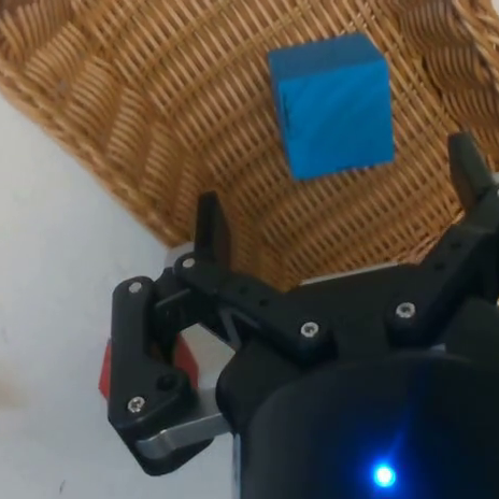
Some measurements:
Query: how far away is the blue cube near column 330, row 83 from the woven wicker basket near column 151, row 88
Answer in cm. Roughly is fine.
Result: 10 cm or so.
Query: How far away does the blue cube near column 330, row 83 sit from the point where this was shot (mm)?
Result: That's 293 mm.
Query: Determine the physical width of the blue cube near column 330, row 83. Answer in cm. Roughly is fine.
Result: 5 cm wide.
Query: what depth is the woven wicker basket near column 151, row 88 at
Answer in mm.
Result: About 343 mm.
